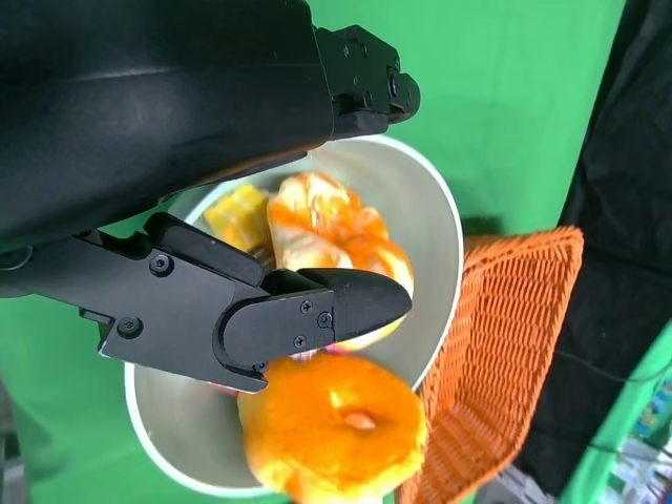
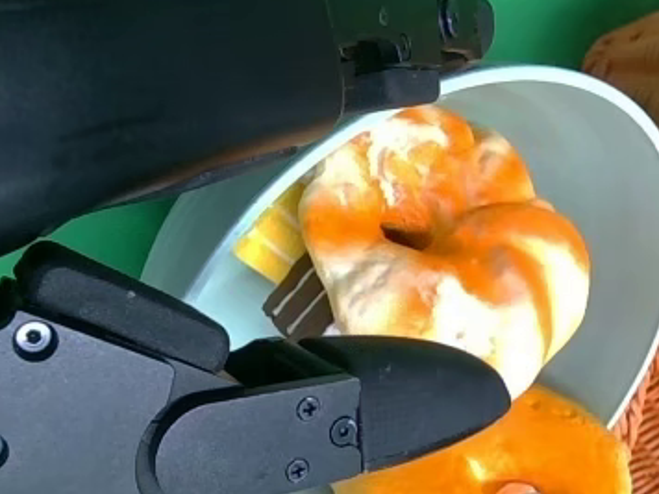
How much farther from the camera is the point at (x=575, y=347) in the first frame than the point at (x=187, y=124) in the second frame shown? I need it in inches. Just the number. 32.7
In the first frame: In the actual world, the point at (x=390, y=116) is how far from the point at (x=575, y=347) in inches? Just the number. 37.3
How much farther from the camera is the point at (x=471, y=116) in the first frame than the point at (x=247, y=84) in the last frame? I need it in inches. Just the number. 10.4
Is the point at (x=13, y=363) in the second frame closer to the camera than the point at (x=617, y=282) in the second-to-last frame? Yes.
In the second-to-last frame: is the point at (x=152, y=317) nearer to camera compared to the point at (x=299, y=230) Yes.
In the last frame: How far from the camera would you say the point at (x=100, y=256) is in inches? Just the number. 10.0
